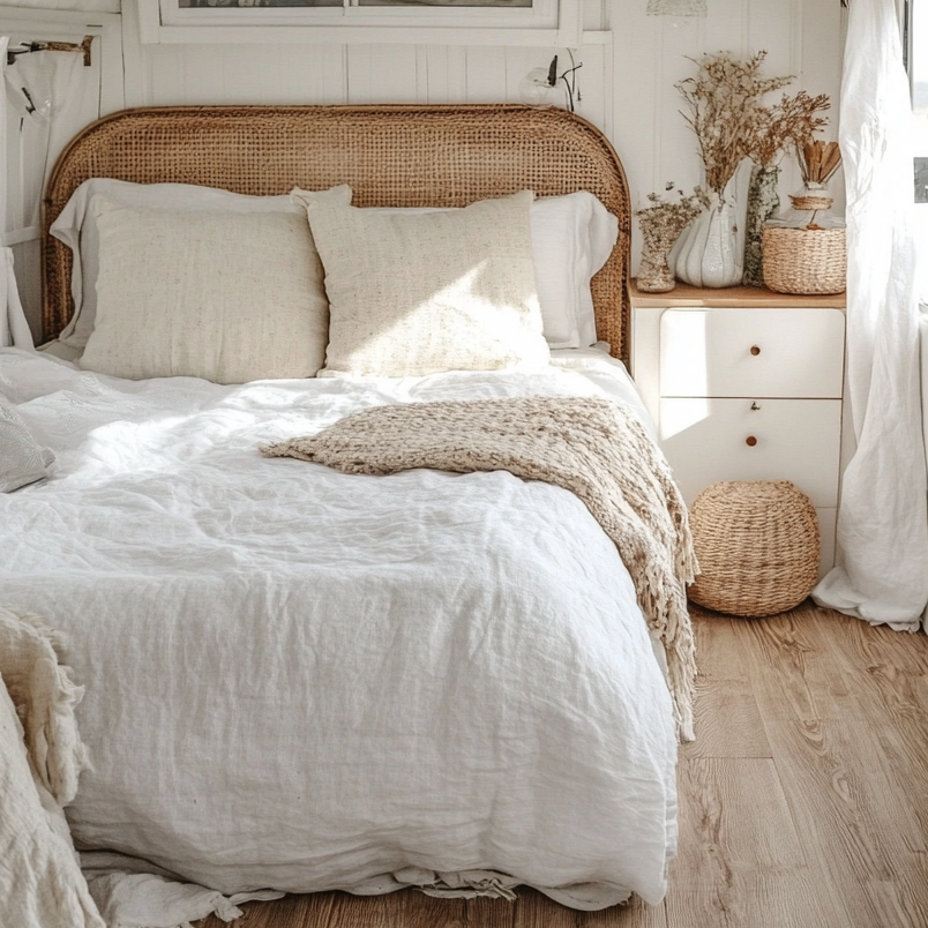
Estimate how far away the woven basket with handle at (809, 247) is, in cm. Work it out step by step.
Opposite edges: (810, 187), (809, 294)
Real size ≈ 29.7 cm
Size in pixels = √((810 − 809)² + (294 − 187)²) = 107 px
Focal length ≈ 1360 px
Depth = focal length × real size / size in pixels = 1360 × 29.7 / 107 = 377.5 cm
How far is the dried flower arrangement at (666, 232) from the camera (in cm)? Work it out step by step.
Opposite edges: (697, 187), (651, 292)
Real size ≈ 33.1 cm
Size in pixels = √((697 − 651)² + (292 − 187)²) = 115 px
Depth = focal length × real size / size in pixels = 1360 × 33.1 / 115 = 391.4 cm
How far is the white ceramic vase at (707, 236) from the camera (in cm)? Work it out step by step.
Opposite edges: (716, 196), (716, 287)
Real size ≈ 26.6 cm
Size in pixels = 287 − 196 = 91 px
Depth = focal length × real size / size in pixels = 1360 × 26.6 / 91 = 397.5 cm
